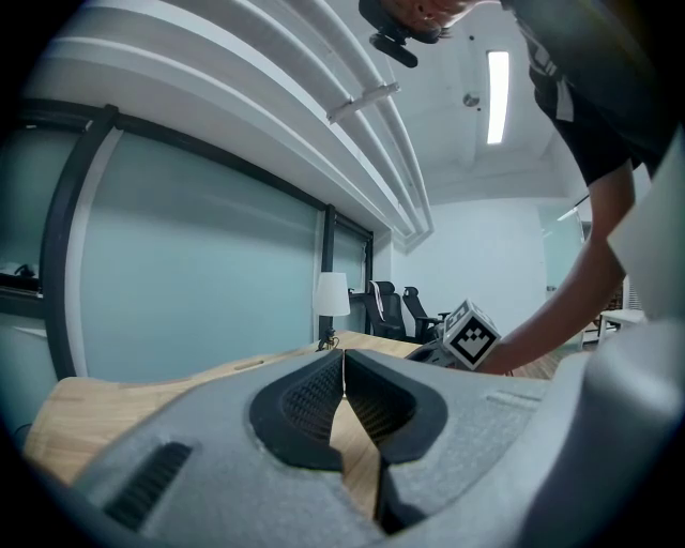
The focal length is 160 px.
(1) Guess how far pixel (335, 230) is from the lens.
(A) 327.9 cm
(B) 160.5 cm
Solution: (B)
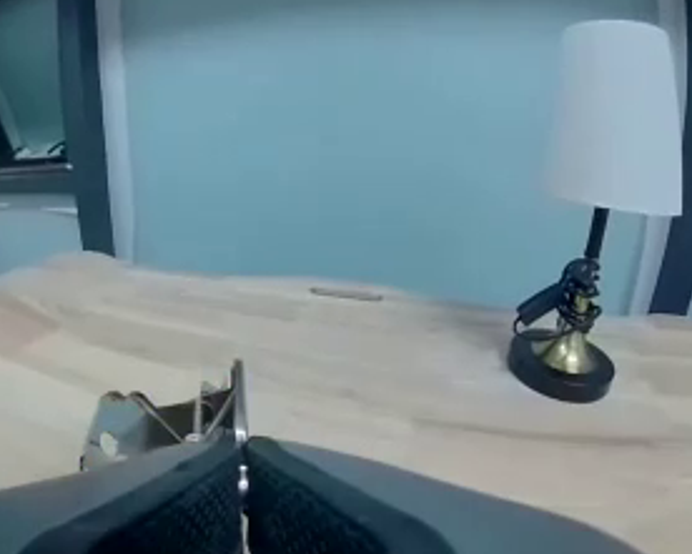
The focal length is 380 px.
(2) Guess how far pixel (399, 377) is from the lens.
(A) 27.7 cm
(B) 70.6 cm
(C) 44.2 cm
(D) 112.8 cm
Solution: (C)
